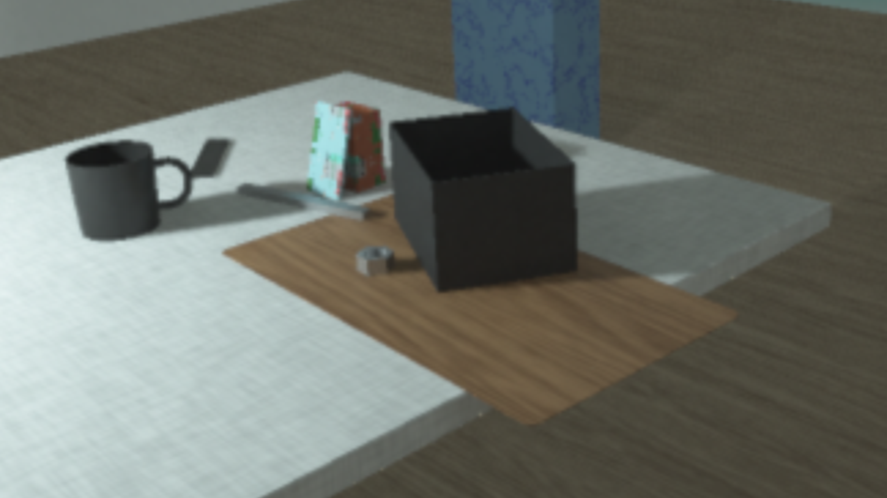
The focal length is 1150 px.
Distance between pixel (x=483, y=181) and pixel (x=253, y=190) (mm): 380mm
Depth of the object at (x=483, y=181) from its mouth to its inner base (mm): 107mm
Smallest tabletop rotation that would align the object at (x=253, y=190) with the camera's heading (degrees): 55 deg
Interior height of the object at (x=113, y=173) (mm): 78mm
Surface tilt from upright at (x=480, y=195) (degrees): 0 deg
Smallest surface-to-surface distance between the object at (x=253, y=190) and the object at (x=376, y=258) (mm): 111mm
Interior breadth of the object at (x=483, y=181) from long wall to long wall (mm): 134mm
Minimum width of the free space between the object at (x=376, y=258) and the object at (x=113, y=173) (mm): 239mm
